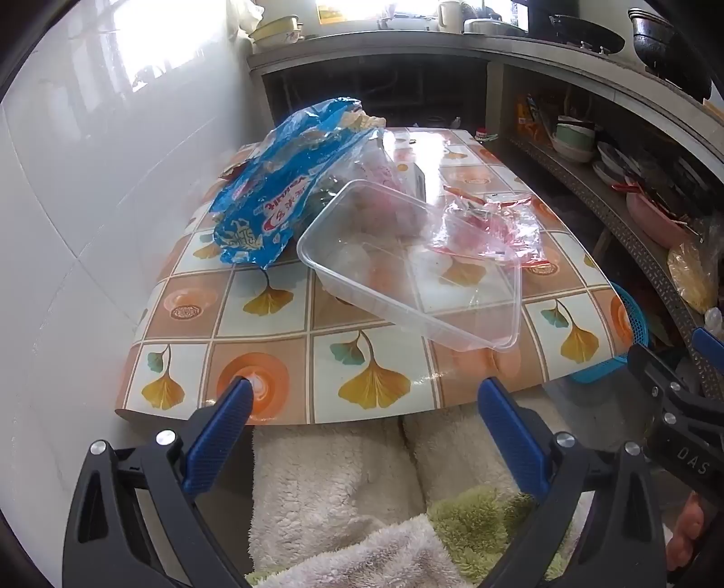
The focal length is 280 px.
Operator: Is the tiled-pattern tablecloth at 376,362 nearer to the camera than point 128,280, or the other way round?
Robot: tiled-pattern tablecloth at 376,362
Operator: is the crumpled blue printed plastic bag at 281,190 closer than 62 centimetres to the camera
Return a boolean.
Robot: True
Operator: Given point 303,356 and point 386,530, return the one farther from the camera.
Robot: point 303,356
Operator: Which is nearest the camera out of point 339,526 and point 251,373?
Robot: point 339,526
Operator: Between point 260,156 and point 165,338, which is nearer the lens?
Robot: point 165,338
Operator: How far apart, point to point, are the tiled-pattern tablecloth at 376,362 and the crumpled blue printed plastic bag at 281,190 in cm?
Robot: 19.1
